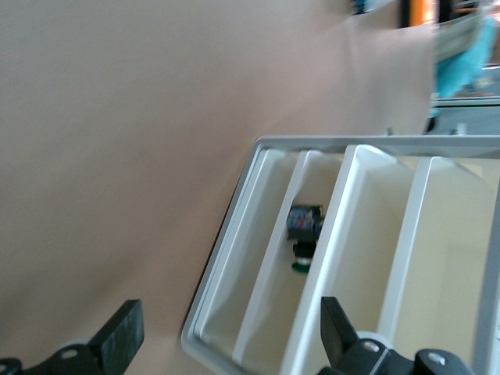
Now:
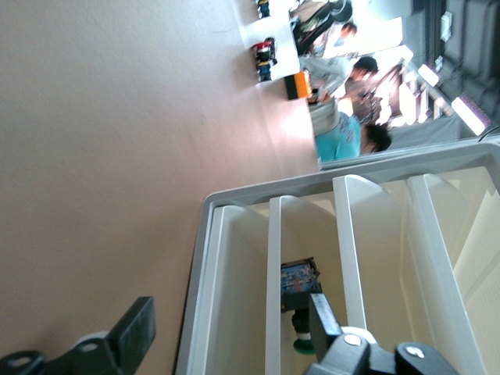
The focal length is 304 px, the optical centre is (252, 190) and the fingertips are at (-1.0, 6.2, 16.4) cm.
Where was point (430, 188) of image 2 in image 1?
[434, 171]
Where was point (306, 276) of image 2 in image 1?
[307, 220]
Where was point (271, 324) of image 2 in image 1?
[273, 246]
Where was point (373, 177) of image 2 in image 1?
[390, 150]
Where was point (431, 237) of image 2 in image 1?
[409, 213]
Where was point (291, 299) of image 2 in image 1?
[295, 232]
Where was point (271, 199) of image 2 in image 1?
[301, 152]
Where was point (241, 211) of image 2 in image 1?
[281, 155]
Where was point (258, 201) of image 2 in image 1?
[295, 150]
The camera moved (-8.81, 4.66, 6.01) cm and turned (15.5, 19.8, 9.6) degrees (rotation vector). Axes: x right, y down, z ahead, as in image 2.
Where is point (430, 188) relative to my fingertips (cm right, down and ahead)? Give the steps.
In image 1: (434, 171)
Lens distortion: small
Without the rotation = (434, 171) rotated by (-15.5, -19.8, -9.6) degrees = (314, 233)
Shift in x = 314 - 430 = -116 px
Pixels from centre = 314 - 252 = 62 px
Depth = (focal length * move right - pixels from centre * move ahead) / shift = (304 * (-8.81) - 62 * 6.01) / (-116) = (-2678.24 - 372.62) / (-116) = -3050.86 / (-116) = 26.3 cm
Right of the camera ≈ 15.6 cm
Down from the camera ≈ -0.2 cm
Offset = (right, down, depth) - fingertips = (15.6, -0.2, 26.3) - (-1.0, 6.2, 16.4) = (16.6, -6.4, 9.9) cm
Is that point where the fingertips would close? no
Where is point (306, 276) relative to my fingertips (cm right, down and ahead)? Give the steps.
In image 1: (307, 220)
Lens distortion: small
Without the rotation = (307, 220) rotated by (-15.5, -19.8, -9.6) degrees = (213, 306)
Shift in x = 213 - 306 = -93 px
Pixels from centre = 213 - 252 = -39 px
Depth = (focal length * move right - pixels from centre * move ahead) / shift = (304 * (-8.81) - (-39) * 6.01) / (-93) = (-2678.24 - (-234.39)) / (-93) = -2443.85 / (-93) = 26.3 cm
Right of the camera = (x - centre x) * depth / focal length = (306 - 252) * 26.3 / 304 = 4.7 cm
Down from the camera = (y - centre y) * depth / focal length = (276 - 190) * 26.3 / 304 = 7.4 cm
Offset = (right, down, depth) - fingertips = (4.7, 7.4, 26.3) - (-1.0, 6.2, 16.4) = (5.7, 1.2, 9.9) cm
Is that point where the fingertips would close? no
